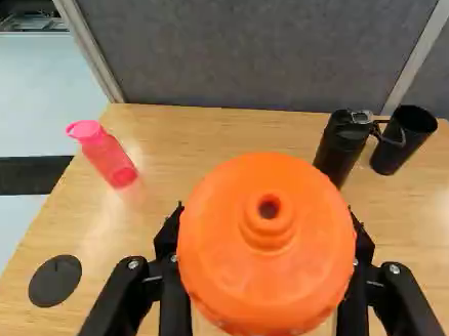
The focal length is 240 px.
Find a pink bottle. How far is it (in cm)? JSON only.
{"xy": [100, 147], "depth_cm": 48.9}
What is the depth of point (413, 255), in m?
0.508
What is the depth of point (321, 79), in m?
0.708
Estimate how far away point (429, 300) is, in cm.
45.7
